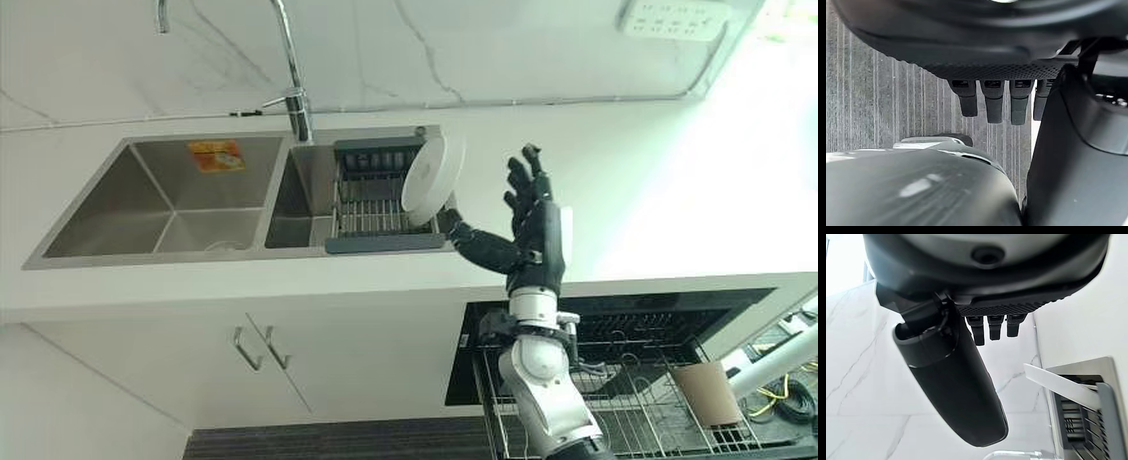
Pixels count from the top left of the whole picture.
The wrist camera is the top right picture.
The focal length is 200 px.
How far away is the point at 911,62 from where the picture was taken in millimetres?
75

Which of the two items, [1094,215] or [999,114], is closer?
[1094,215]

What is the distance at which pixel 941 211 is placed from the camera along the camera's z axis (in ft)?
0.246

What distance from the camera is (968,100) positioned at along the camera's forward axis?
0.158 metres

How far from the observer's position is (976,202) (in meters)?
0.084

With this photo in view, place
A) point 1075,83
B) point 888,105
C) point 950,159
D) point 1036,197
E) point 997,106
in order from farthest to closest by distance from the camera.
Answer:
point 888,105, point 997,106, point 950,159, point 1036,197, point 1075,83

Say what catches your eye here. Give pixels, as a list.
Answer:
- dark striped floor [848,85]

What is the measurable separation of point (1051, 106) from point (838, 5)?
0.218 ft

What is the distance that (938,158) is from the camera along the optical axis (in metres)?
0.103

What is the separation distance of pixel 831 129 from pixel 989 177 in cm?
55.6

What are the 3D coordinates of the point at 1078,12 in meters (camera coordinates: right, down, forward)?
(0.023, -0.023, 0.044)

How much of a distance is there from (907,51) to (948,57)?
0.040 ft

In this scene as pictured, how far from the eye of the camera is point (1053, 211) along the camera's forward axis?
0.071m

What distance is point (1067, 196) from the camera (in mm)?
64

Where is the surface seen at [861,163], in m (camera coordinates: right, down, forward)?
(-0.048, 0.022, 0.093)

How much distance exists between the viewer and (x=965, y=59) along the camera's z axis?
6.8 cm

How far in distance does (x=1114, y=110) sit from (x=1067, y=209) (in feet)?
0.139

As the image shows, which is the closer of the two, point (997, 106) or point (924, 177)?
point (924, 177)
